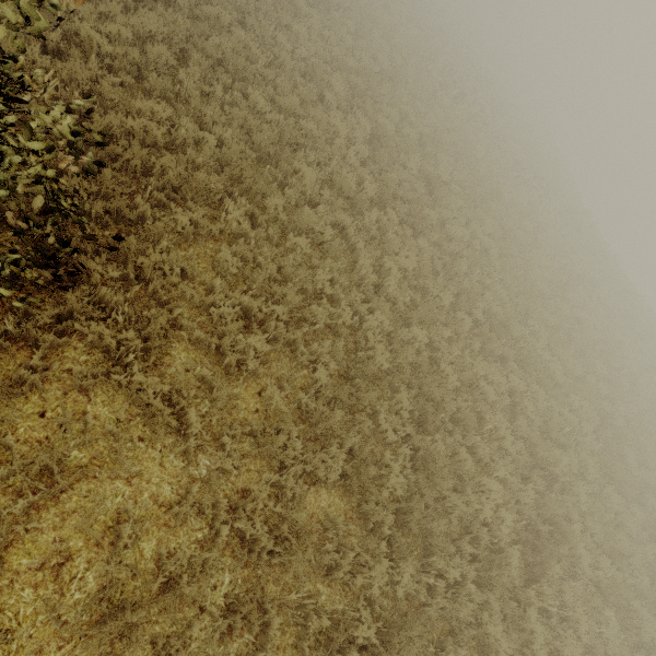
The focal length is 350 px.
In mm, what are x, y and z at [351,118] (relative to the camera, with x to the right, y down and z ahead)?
(697, -6363, 10787)

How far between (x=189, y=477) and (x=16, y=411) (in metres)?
1.83

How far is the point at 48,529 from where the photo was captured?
3.15 meters

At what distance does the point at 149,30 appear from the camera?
258 inches

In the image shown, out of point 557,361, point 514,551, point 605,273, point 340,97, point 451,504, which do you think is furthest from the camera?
point 605,273

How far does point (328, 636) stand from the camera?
4.17 meters

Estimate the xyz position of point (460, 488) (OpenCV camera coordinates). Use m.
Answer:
(2.46, 2.98, 6.51)

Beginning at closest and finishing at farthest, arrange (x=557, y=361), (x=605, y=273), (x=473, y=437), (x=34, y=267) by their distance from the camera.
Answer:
(x=34, y=267) → (x=473, y=437) → (x=557, y=361) → (x=605, y=273)

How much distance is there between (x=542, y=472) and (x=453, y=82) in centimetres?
2251

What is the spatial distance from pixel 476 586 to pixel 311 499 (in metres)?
3.14

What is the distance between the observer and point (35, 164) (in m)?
2.56

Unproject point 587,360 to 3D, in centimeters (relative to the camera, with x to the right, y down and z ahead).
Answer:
(984, 124, 1354)

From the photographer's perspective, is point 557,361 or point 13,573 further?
point 557,361

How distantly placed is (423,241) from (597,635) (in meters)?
9.34

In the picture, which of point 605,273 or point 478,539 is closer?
point 478,539

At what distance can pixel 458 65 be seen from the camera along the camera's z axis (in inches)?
1089

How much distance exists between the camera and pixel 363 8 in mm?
17203

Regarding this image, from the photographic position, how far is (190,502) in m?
3.68

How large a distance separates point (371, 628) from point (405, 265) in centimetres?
679

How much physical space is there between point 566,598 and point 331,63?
15982 mm

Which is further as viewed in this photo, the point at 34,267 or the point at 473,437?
the point at 473,437

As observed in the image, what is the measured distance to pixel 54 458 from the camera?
313 centimetres

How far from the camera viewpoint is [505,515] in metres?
6.56
